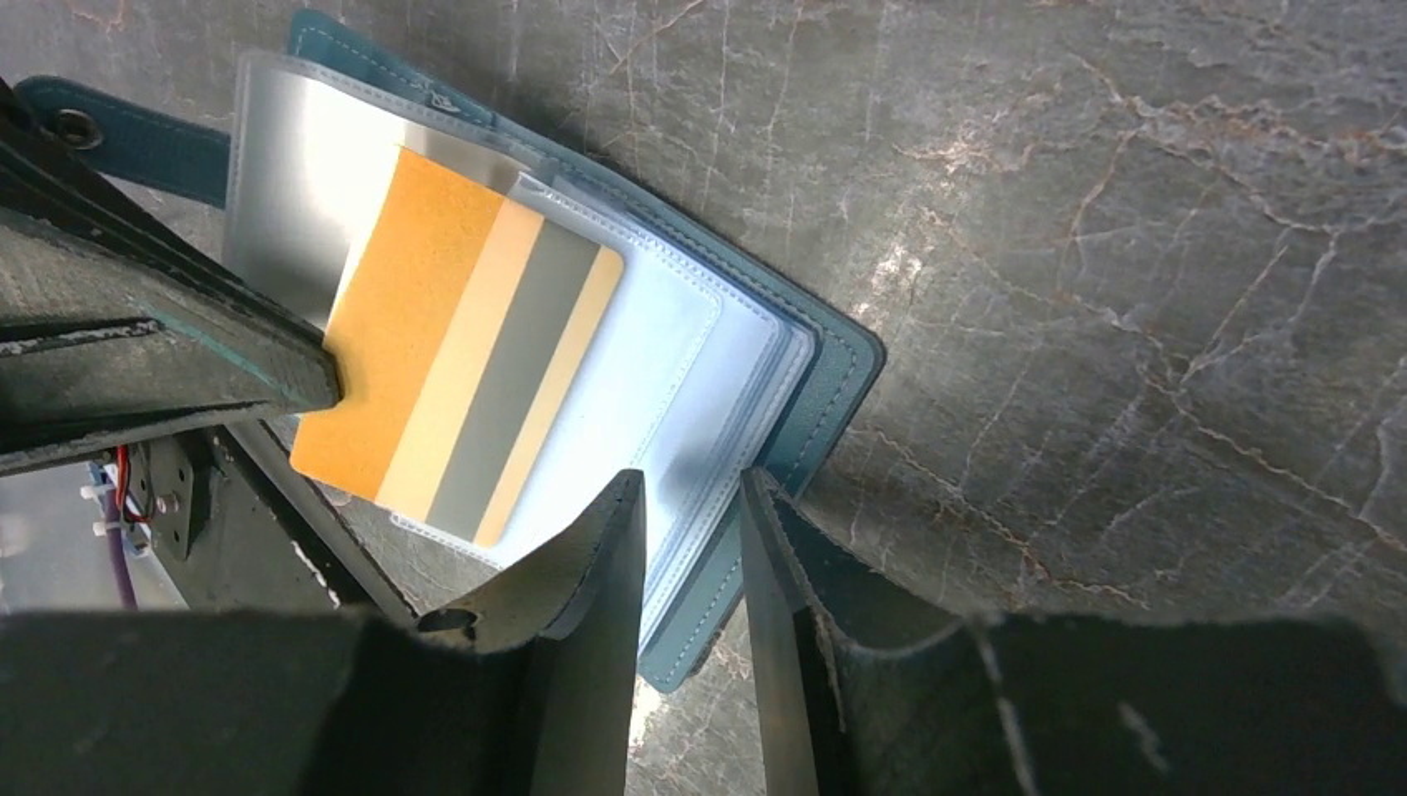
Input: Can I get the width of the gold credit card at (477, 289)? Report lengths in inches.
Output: ~2.1in
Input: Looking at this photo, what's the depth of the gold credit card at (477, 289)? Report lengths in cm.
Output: ~15.5cm
